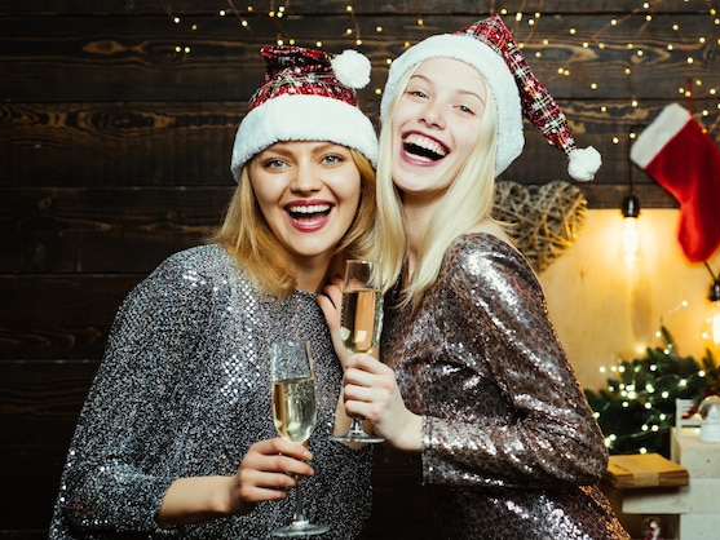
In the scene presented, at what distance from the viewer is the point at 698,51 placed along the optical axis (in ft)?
11.4

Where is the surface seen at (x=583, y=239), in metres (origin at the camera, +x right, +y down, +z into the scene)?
(0.75, -0.10, 3.48)

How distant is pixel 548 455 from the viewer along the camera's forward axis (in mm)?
1664

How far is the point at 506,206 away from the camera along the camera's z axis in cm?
336

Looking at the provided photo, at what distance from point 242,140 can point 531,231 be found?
5.28ft

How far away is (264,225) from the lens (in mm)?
2030

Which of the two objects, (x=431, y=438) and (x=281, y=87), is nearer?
(x=431, y=438)

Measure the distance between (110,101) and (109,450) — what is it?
196 cm

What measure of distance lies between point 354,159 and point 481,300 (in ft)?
1.55

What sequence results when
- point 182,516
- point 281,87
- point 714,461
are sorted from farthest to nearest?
point 714,461
point 281,87
point 182,516

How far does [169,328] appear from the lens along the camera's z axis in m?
1.81

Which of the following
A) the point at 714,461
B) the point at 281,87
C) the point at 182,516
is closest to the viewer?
the point at 182,516

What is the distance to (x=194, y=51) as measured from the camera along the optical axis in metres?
3.45

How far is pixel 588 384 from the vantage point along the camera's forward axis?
3.46 m

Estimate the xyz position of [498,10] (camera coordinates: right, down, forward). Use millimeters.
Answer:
(455, -853, 3411)

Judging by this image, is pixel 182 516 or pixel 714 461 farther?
pixel 714 461

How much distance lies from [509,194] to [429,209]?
1445mm

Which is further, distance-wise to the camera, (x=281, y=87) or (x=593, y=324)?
(x=593, y=324)

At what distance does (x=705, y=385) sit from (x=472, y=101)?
170 centimetres

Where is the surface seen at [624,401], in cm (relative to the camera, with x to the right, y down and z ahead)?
(84, 42, 330)

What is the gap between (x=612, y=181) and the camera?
3.48m

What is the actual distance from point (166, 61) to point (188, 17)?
0.53 feet

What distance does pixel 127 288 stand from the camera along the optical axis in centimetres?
348
